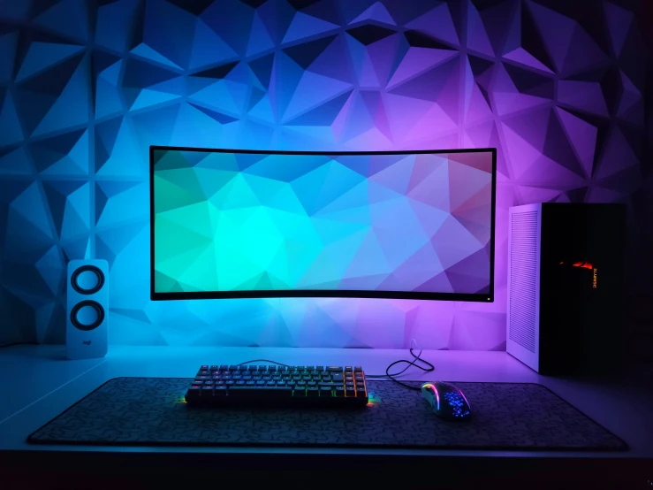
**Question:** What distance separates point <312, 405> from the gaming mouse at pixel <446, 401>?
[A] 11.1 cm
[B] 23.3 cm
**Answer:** [B]

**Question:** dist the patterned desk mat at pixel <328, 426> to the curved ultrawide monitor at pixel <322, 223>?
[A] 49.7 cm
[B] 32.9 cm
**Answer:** [A]

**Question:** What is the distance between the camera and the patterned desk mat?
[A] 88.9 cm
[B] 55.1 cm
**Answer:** [A]

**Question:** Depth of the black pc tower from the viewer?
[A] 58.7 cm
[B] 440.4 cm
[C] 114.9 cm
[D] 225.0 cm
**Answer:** [C]

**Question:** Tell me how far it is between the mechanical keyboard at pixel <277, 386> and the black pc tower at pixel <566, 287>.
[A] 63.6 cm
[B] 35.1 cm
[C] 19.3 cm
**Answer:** [A]

